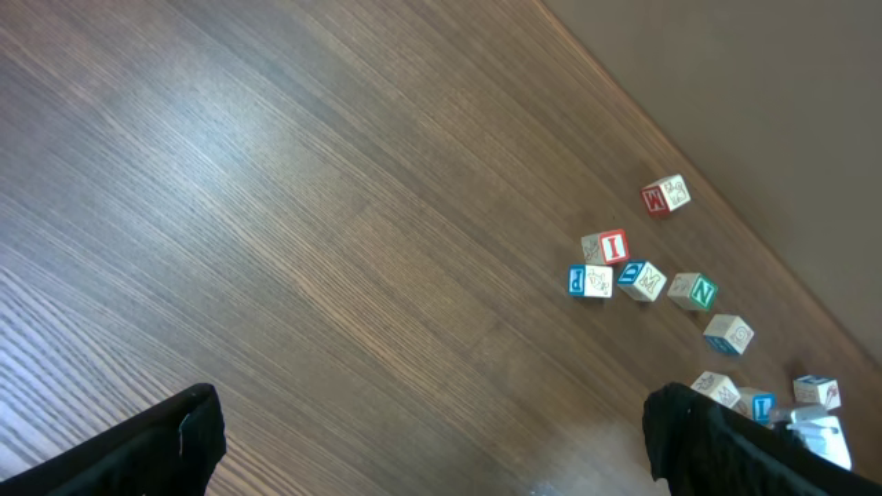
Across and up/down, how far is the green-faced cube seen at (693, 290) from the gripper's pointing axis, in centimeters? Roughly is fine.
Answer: right 26 cm, then down 17 cm
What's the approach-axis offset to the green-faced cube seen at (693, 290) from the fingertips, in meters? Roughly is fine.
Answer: ~0.33 m
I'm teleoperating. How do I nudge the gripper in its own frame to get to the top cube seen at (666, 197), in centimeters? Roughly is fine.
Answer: right 23 cm, then down 8 cm, then forward 37 cm
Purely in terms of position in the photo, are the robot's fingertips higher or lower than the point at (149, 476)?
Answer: higher
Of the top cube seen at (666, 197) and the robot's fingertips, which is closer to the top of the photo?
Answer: the top cube seen at (666, 197)
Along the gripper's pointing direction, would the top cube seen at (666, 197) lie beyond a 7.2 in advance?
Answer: yes
